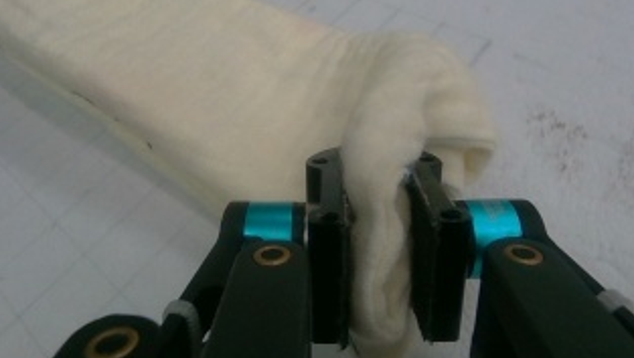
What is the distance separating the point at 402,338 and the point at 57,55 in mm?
162

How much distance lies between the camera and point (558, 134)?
13.2 cm

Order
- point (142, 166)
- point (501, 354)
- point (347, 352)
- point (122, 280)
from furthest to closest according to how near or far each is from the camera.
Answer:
1. point (142, 166)
2. point (122, 280)
3. point (347, 352)
4. point (501, 354)

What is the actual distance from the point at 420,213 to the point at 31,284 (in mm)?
121

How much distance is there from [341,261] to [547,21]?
0.136 meters

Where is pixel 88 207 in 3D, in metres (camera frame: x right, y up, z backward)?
(-0.076, -0.009, -0.148)

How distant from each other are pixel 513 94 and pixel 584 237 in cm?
5.2

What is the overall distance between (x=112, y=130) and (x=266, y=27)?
0.069m

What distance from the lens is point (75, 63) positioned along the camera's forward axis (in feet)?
0.539

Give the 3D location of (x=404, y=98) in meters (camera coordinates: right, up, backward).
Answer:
(0.021, 0.020, -0.106)

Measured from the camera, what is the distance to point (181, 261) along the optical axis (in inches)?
5.13

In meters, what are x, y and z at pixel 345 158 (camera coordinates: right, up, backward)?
(0.006, 0.005, -0.097)

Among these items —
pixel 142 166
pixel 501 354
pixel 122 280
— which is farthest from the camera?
pixel 142 166

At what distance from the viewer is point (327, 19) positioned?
0.590 feet

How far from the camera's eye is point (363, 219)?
90mm

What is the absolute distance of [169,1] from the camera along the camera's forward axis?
17.5 cm

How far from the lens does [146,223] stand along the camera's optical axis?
14.0cm

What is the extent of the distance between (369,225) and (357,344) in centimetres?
2.6

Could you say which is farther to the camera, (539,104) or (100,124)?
(100,124)

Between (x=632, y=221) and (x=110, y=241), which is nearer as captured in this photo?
(x=632, y=221)

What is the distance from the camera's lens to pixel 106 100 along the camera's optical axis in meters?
0.154

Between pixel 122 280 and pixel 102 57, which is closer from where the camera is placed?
pixel 122 280

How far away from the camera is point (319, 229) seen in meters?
0.075
